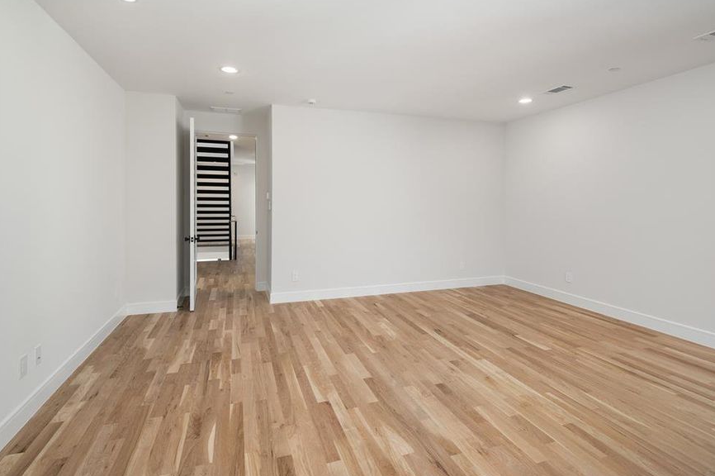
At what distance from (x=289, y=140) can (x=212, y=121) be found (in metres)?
1.27

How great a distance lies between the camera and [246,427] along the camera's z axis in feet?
6.85

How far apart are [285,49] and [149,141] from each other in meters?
2.23

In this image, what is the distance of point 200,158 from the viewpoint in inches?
305

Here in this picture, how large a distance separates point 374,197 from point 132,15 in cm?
337

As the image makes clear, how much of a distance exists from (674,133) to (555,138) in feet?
4.66

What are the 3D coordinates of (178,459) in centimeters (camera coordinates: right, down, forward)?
(-89, 110, 182)

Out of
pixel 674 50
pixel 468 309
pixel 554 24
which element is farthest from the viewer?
pixel 468 309

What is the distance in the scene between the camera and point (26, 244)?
2154 millimetres

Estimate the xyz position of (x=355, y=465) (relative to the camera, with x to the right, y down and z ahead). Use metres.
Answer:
(-0.01, 1.11, 1.79)

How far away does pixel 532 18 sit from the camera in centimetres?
247

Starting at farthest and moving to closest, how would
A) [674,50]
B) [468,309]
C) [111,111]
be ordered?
[468,309], [111,111], [674,50]

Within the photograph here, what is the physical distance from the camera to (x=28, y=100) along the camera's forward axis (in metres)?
2.19

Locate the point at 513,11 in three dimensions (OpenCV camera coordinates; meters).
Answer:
(1.01, -1.46, 2.38)

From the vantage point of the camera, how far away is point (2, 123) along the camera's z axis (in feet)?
6.38

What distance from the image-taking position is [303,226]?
485 cm

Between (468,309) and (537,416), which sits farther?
(468,309)

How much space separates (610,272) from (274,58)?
4.28 meters

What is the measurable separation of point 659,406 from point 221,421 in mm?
2727

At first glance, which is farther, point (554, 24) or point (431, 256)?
point (431, 256)

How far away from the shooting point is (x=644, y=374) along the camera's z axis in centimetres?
281

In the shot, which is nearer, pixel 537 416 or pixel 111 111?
pixel 537 416

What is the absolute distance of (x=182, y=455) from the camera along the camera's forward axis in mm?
1844
